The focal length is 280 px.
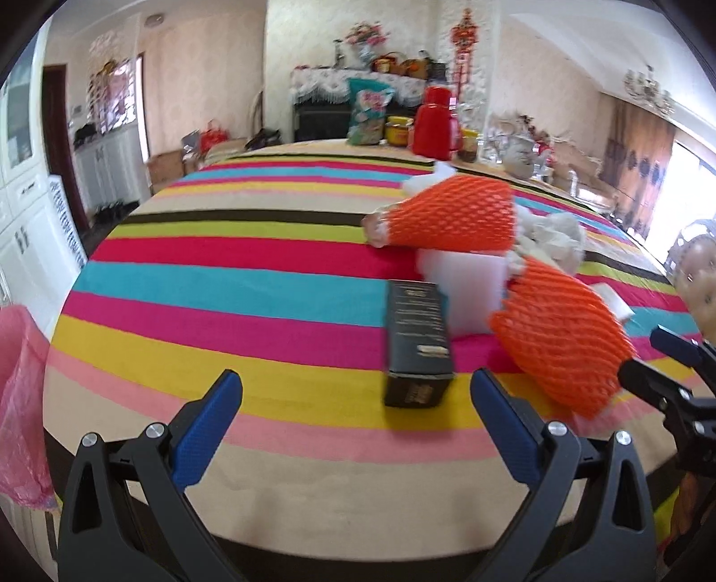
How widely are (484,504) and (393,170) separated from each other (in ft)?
2.055

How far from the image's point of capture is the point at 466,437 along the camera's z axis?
5.79 inches

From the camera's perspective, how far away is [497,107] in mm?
2584

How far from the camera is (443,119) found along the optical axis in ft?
2.193

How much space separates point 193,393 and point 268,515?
97 mm

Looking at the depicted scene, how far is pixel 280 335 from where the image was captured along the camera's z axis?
0.205 m

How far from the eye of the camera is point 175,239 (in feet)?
1.023

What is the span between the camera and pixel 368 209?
0.400 meters

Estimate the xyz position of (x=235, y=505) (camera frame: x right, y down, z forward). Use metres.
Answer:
(-0.066, 0.115, 0.106)

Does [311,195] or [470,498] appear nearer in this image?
[470,498]

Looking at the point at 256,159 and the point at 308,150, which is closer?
the point at 256,159

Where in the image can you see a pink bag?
(20, 403)

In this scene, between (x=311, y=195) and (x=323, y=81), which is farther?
(x=323, y=81)

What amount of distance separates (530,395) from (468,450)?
0.072m

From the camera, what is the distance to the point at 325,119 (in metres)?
1.977

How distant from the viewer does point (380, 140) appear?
0.834 meters

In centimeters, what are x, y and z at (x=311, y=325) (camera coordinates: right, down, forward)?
(-3.6, 2.5, 21.5)

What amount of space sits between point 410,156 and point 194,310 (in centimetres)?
72.8

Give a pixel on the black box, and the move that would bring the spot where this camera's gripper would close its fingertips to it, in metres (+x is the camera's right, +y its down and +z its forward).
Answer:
(419, 340), offset (0.036, -0.008, 0.026)
